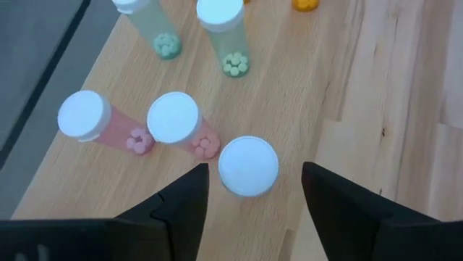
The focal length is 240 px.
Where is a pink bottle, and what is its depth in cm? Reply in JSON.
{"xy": [92, 122], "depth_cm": 11.9}
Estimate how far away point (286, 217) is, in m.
0.149
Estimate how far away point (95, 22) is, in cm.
154.8
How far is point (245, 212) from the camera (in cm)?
15.3
